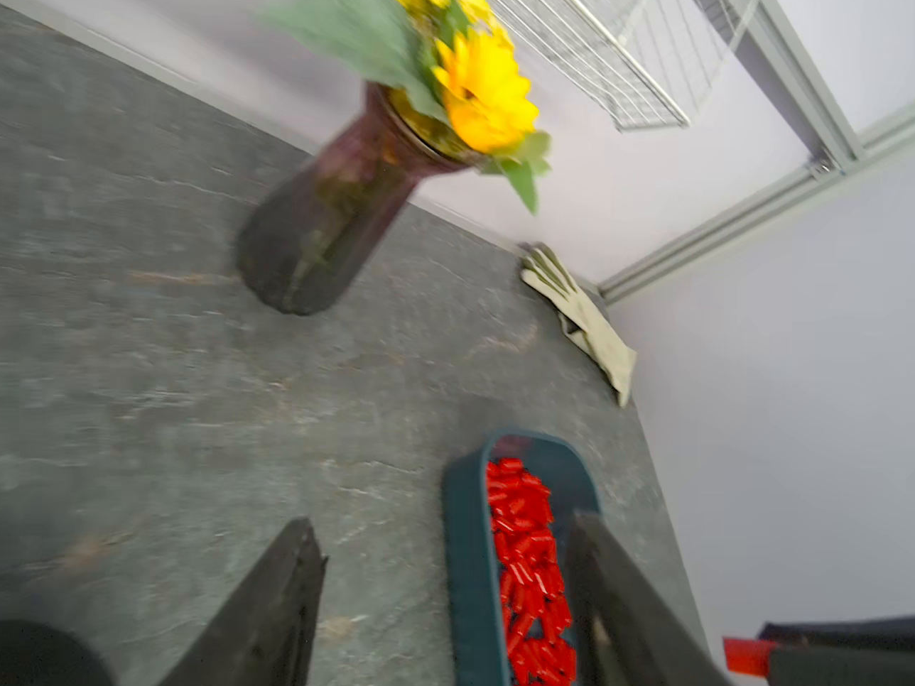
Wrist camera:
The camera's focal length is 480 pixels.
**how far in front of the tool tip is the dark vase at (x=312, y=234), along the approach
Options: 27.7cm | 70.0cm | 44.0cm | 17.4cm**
27.7cm

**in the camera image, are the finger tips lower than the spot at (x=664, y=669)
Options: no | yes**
no

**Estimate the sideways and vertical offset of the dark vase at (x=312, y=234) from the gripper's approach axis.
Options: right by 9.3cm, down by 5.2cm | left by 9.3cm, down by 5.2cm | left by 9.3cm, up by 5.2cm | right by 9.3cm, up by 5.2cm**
left by 9.3cm, down by 5.2cm

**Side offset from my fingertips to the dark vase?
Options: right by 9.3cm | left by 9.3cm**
left by 9.3cm

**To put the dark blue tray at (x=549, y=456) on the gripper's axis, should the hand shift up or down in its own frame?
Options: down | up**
down

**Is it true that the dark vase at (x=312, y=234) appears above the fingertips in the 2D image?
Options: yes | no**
yes

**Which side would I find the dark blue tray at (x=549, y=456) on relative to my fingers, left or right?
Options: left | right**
right

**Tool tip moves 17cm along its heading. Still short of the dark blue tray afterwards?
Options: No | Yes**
Yes

